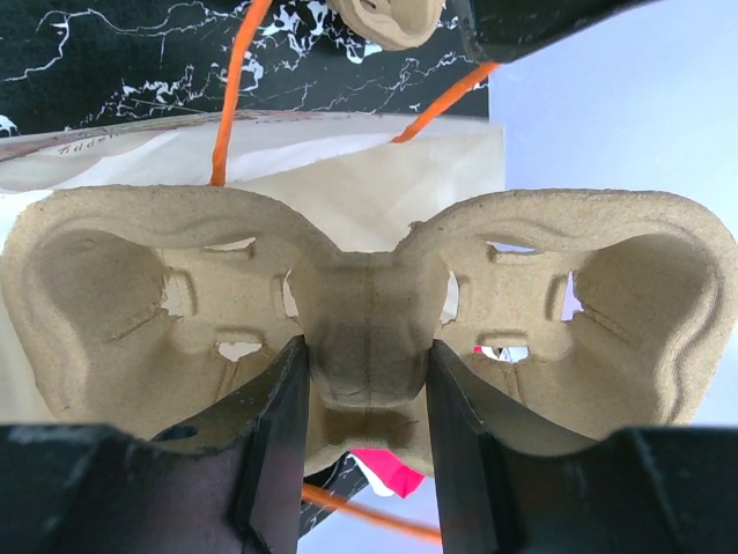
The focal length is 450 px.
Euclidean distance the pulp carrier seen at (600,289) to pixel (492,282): 37 millimeters.
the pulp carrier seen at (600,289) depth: 156 millimeters.
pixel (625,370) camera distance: 151 millimeters.
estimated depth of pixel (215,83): 380 millimeters.
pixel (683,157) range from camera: 442 millimeters.
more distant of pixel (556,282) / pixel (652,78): Pixel (652,78).
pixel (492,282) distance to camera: 163 millimeters.
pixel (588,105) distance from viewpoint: 495 millimeters.
